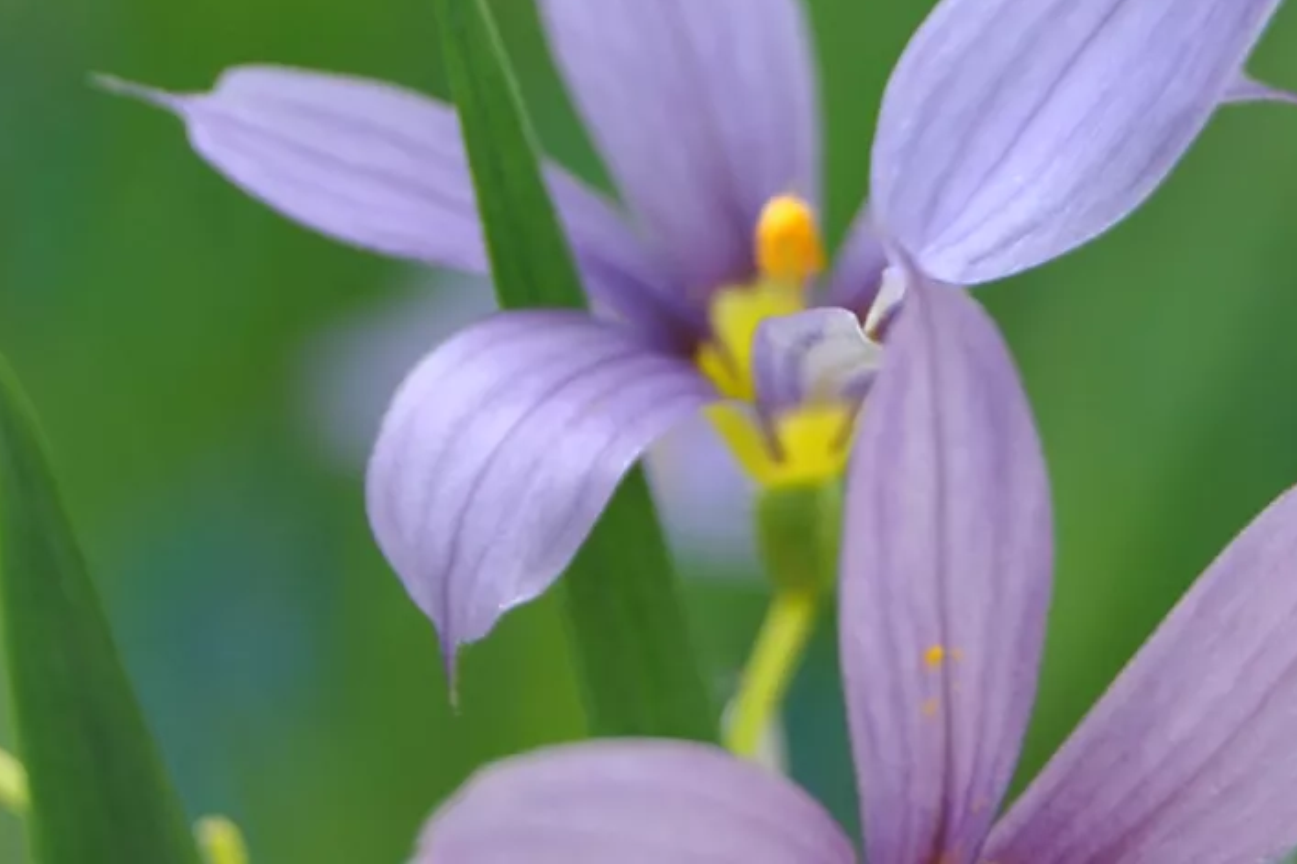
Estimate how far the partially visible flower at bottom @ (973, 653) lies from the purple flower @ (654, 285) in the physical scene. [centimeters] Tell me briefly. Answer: About 1.8 cm apart.
